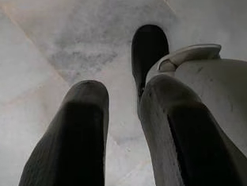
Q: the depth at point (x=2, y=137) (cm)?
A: 67.5
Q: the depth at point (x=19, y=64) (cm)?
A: 64.2
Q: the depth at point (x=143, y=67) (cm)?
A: 61.6
